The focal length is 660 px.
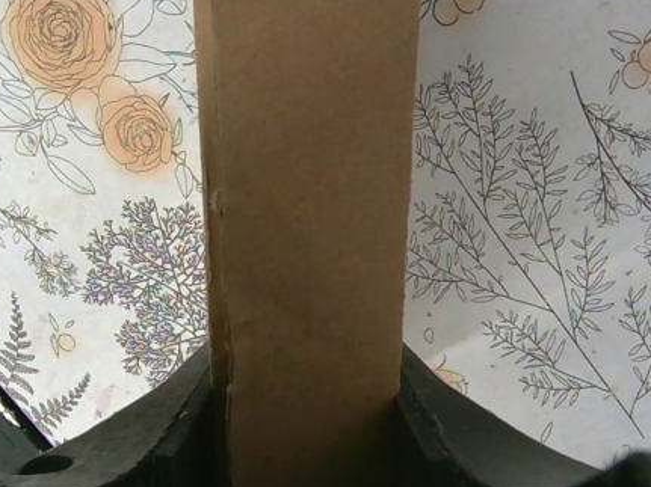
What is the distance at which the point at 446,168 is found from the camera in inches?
8.76

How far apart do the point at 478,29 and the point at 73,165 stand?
14.6cm

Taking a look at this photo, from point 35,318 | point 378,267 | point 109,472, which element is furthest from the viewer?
point 35,318

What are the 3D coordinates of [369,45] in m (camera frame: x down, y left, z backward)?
(-0.026, -0.006, -0.085)

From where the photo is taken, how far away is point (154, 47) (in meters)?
0.218

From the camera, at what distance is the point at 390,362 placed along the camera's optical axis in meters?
0.098

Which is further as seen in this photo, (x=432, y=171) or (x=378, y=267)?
(x=432, y=171)

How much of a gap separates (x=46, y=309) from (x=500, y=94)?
0.185m

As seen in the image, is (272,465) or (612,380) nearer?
(272,465)

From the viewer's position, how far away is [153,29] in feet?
0.710

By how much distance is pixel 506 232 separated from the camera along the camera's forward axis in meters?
0.228

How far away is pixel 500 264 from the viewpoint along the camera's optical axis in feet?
0.758

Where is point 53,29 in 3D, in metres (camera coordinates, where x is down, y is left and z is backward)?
(-0.072, 0.092, -0.219)

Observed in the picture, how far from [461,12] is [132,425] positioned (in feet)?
0.557

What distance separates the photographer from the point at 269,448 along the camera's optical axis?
0.100 meters

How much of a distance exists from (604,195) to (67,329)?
20.3cm

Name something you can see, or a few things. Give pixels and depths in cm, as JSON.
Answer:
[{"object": "box", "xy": [310, 163], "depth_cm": 8.9}]

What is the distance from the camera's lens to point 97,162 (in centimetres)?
23.1
